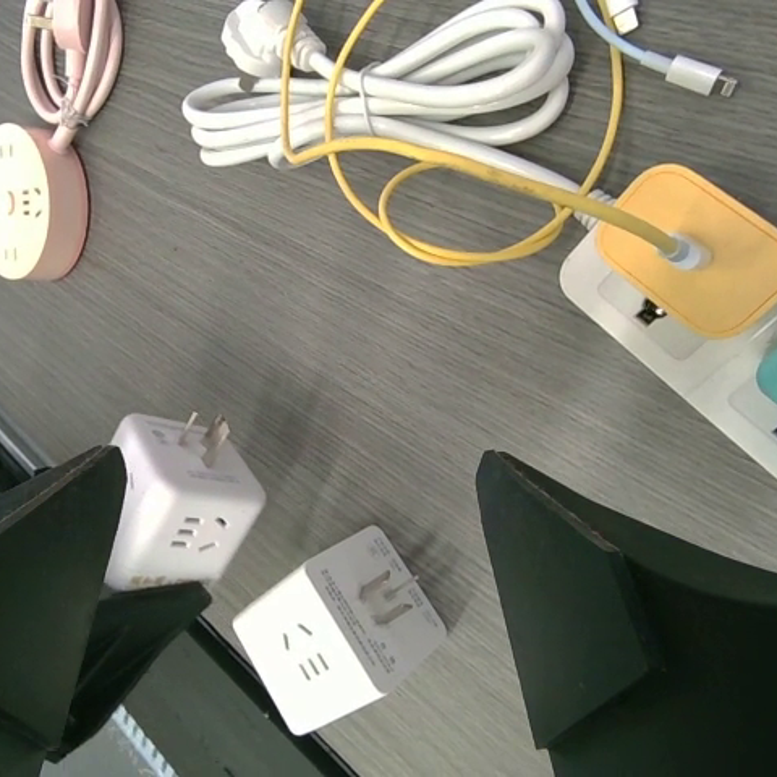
Does nudging the yellow plug at (753, 267) on its right side, as the camera sees it, move it closer or farther, relative to the connector at (258, 25)?
(a) closer
(b) farther
(a) closer
If a person looks straight into the lens, is the connector at (258, 25) on their left side relative to the yellow plug at (753, 267)?
(a) yes
(b) no
(b) no
